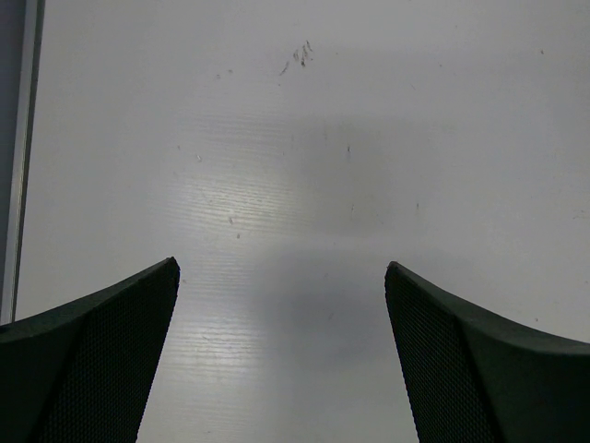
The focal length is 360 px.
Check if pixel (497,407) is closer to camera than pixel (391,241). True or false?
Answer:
True.
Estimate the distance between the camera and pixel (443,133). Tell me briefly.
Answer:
Maybe 351 millimetres.
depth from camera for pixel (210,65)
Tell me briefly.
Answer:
Approximately 343 millimetres.
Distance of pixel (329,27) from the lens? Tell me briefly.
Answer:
Somewhere near 349 millimetres.
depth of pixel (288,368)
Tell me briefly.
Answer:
Around 337 millimetres.
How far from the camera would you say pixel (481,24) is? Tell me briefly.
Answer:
356 millimetres.
